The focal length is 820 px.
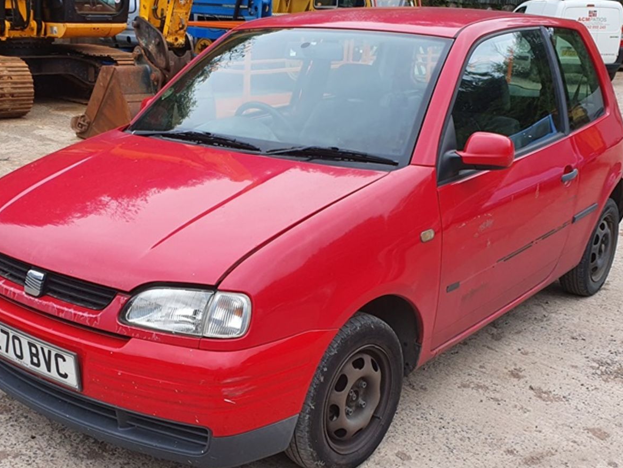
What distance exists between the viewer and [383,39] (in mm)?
3758

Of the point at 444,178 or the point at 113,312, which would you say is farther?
the point at 444,178

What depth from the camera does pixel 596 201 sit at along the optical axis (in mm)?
4753

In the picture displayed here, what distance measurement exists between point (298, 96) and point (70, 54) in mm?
9719

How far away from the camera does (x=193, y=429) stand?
2.62 meters

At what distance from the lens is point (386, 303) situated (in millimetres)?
3201

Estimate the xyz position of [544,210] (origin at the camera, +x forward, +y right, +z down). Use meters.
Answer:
(4.04, 1.12, -0.11)

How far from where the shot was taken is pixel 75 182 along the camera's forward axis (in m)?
3.21

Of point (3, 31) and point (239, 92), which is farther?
point (3, 31)

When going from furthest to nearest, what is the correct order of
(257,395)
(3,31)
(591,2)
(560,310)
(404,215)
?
(591,2) → (3,31) → (560,310) → (404,215) → (257,395)

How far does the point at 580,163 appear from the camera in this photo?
14.5 ft

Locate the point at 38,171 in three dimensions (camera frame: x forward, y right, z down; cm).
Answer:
(345, -117, -27)

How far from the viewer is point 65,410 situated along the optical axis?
2.80 m

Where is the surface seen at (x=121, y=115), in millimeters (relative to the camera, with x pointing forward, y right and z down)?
(8693, -2030, -1265)

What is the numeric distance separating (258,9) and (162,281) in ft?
50.6

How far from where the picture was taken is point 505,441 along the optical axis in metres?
3.45

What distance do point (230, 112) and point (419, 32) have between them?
922mm

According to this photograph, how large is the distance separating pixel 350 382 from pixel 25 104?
29.2 ft

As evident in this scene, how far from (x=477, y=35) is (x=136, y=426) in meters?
2.29

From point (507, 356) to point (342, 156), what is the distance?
5.37ft

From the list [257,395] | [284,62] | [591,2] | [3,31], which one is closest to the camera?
[257,395]

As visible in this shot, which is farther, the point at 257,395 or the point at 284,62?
the point at 284,62

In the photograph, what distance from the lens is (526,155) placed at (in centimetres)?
389
